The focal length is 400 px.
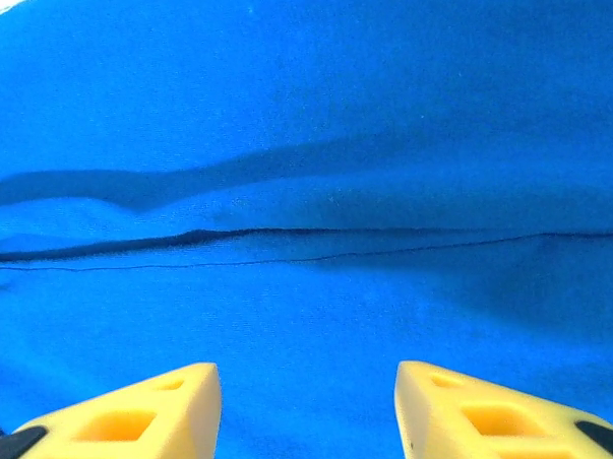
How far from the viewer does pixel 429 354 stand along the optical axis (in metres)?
0.128

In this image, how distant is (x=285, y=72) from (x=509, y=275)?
9.1 centimetres

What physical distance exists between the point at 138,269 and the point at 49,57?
8.5cm

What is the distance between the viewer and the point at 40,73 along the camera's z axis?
14.6 centimetres

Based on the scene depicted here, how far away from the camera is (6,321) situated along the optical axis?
6.97 inches

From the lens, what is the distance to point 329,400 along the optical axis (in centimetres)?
14.3

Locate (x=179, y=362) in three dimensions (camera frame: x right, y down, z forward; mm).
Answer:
(-51, 53, 157)

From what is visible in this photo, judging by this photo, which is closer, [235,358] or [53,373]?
[235,358]

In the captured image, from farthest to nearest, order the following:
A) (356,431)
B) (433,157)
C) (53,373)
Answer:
(53,373) > (356,431) > (433,157)

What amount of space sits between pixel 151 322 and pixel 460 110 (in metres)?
0.133

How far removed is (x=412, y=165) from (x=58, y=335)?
16.3cm

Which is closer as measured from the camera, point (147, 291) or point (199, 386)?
point (199, 386)

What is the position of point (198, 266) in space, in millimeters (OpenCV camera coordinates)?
(-40, 14, 148)

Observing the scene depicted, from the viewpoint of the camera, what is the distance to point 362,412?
0.460ft

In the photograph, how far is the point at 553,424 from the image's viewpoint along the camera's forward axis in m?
0.062

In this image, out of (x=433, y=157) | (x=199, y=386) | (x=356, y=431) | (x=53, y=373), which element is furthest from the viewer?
(x=53, y=373)

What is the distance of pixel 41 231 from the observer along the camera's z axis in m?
0.161

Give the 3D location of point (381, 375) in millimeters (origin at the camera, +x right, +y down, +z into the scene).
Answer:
(25, 49, 134)

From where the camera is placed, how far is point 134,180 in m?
0.145

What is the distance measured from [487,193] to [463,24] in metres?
0.045

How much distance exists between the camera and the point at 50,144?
152 mm

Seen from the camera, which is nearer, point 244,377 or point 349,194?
point 349,194

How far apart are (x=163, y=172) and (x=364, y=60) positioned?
0.077 metres
